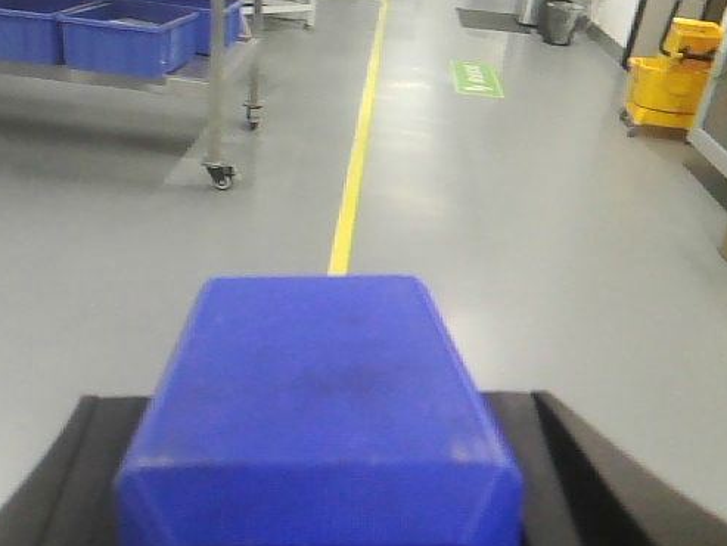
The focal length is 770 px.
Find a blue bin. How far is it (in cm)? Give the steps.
Pixel: (320, 471)
Edge pixels: (130, 449), (508, 449)
Span in pixels = 508 - 130 = 378 px
Physical span ~ 3.9 cm
Depth = focal length * physical span / span in pixels = 770 * 3.9 / 378 = 7.9 cm
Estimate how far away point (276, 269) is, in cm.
219.4
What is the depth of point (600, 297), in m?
2.199
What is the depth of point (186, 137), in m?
3.072
